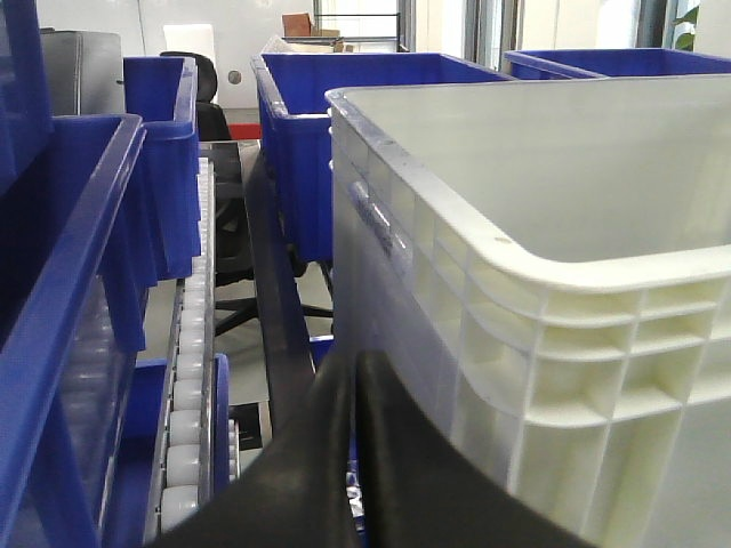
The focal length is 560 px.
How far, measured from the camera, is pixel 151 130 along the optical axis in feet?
1.669

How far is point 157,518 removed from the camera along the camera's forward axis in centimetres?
36.1

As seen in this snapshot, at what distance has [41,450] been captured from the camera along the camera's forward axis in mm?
226

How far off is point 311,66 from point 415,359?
2.557ft

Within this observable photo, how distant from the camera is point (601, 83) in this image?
1.396ft

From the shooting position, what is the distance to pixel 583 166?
0.449 m

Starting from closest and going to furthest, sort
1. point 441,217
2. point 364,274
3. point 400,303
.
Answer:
point 441,217 < point 400,303 < point 364,274

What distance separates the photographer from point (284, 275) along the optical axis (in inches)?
23.07

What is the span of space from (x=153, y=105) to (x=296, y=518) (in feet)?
3.016

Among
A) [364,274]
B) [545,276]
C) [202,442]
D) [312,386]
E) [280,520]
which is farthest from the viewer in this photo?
[202,442]

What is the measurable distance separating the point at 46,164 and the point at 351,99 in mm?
273

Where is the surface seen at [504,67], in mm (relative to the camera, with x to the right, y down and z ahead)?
(274, -329, 1026)

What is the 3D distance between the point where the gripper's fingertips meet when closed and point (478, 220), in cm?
8.9

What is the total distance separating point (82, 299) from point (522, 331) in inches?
7.45

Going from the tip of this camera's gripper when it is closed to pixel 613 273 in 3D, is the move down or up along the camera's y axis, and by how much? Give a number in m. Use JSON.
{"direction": "up", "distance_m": 0.024}

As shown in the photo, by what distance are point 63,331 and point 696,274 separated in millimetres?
217

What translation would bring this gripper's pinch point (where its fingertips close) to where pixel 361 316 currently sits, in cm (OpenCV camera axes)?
(0.6, 1.2, 23.8)

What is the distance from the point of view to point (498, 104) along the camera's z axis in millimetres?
414

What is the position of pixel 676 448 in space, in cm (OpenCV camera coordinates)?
(10.7, 6.5, 18.8)

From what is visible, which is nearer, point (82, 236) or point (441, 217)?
point (441, 217)

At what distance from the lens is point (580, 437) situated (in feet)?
0.565

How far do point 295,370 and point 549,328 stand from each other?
30.3 centimetres

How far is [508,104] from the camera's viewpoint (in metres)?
0.415

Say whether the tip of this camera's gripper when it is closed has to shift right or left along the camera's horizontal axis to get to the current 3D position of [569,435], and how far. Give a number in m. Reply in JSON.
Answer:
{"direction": "right", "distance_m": 0.065}

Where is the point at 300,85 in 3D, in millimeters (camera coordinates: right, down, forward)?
(-85, -276, 948)

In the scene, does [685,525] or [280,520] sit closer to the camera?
[280,520]

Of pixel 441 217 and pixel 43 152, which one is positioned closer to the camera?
pixel 441 217
